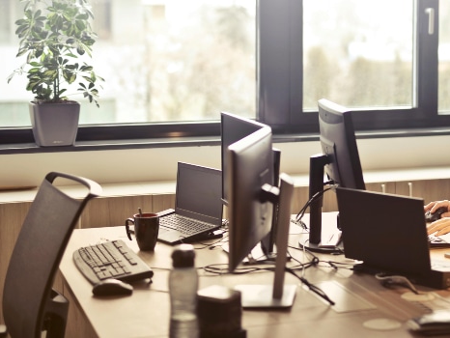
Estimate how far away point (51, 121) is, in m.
3.65
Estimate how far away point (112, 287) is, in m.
2.24
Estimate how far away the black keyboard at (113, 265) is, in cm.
249.8
